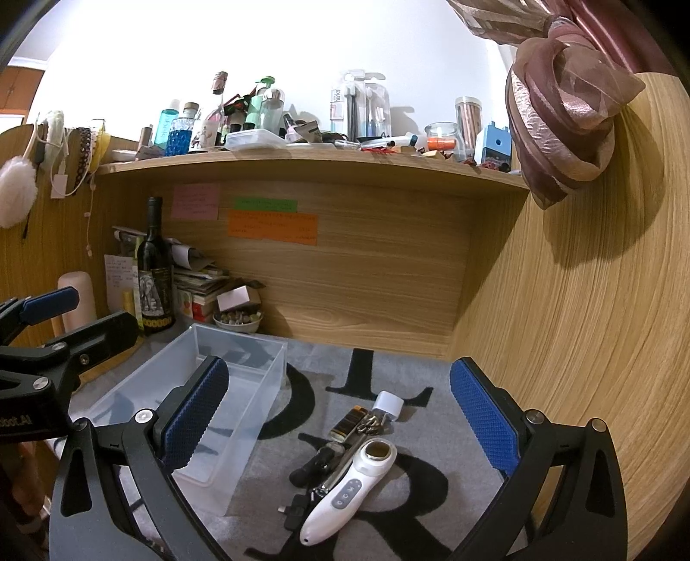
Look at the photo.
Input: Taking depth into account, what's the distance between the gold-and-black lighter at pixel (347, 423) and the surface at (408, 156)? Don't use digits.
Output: Thirty-four centimetres.
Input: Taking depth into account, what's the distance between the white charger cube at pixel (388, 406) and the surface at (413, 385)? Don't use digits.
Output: Twelve centimetres.
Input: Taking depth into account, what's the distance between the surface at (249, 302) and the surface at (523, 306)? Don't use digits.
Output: Forty-nine centimetres.
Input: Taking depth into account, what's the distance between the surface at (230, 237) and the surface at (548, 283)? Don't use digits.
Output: Sixty centimetres.
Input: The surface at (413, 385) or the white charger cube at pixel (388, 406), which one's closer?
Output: The white charger cube at pixel (388, 406).
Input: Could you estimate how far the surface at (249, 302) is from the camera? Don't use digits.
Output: Fifty-three centimetres.
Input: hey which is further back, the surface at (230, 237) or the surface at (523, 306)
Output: The surface at (230, 237).
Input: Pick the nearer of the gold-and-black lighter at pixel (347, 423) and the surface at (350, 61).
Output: The gold-and-black lighter at pixel (347, 423).
